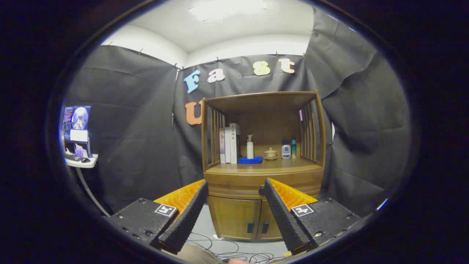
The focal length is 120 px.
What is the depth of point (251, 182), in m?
0.48
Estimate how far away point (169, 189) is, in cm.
112.7
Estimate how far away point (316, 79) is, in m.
0.94
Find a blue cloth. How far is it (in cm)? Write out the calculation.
Position in the image: (244, 160)
Endpoints: (237, 160), (262, 159)
Size in pixels = √((262 - 237)² + (160 - 159)²) = 25 px
Actual size ≈ 18.2 cm
Distance = focal length × actual size / size in pixels = 120 × 18.2 / 25 = 87.4 cm
